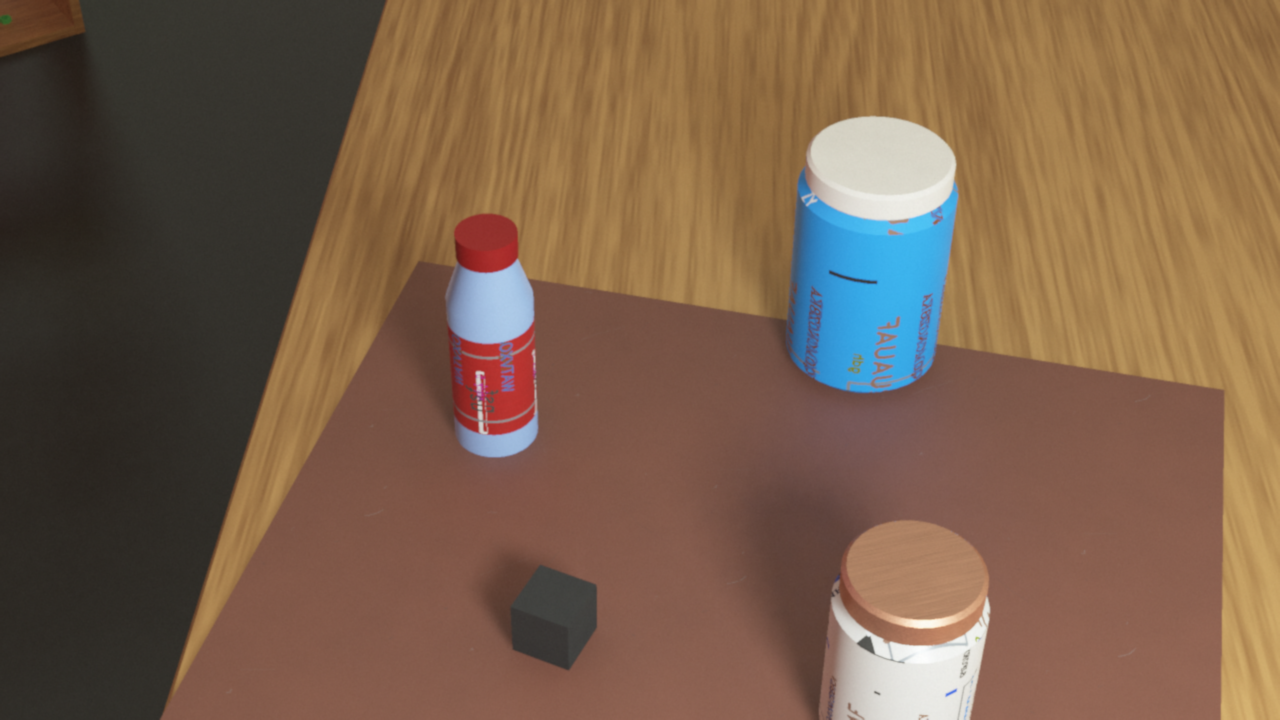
**The point at (793,185) — depth in millimetres? Return JSON.**
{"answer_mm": 1131}

**The point at (979,637) to the block at (554,617), how far in millimetres? Return JSON.**
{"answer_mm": 189}

**Tell me the distance from the camera to the jar at (905,626). (Unit: millimetres) Return JSON.**
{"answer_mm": 730}

**How far into the scene is the point at (898,188), counting from the camera in millimetres? Return JSON.**
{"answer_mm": 905}

